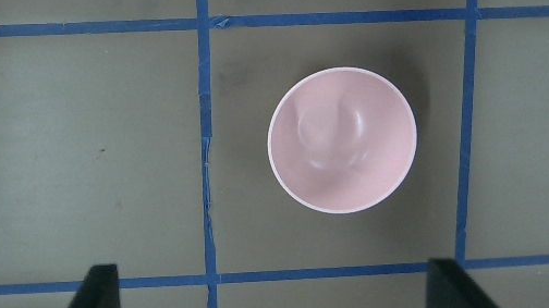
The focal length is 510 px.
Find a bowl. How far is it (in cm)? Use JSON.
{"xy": [342, 131], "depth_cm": 45.1}
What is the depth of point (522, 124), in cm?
46.3
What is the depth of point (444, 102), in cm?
45.7
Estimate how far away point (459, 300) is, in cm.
12.4
